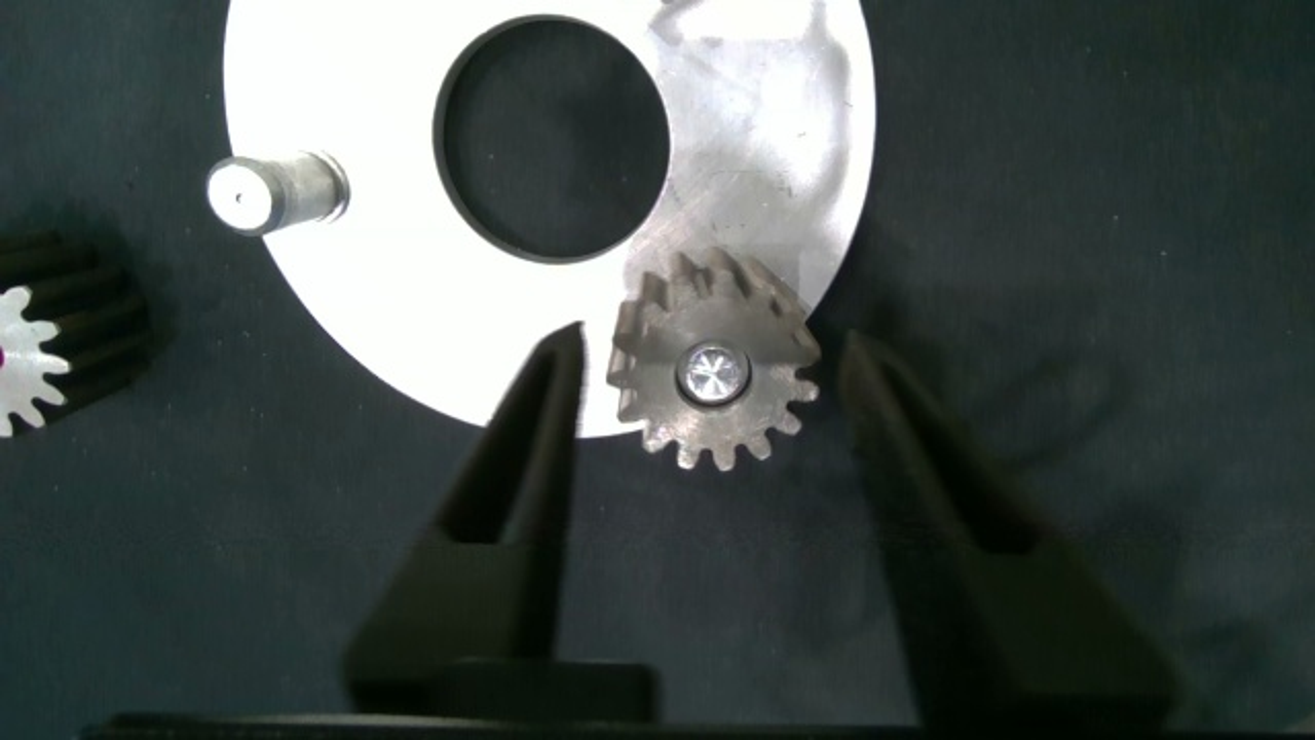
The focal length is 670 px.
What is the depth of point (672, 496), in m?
0.178
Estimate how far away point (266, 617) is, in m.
0.192
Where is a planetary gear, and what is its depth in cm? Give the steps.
Position in the image: (711, 377)
Opposite edges: (613, 354), (808, 363)
Apparent size = sqrt((808 - 613)^2 + (363 - 354)^2) = 195 px
Real size ≈ 3.5 cm
Depth = focal length * real size / apparent size = 670 * 3.5 / 195 = 12.0 cm
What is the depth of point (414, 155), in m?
0.143
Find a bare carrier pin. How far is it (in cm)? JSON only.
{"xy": [274, 192], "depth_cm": 12.1}
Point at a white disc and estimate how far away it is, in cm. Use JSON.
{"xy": [391, 307], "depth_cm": 15.5}
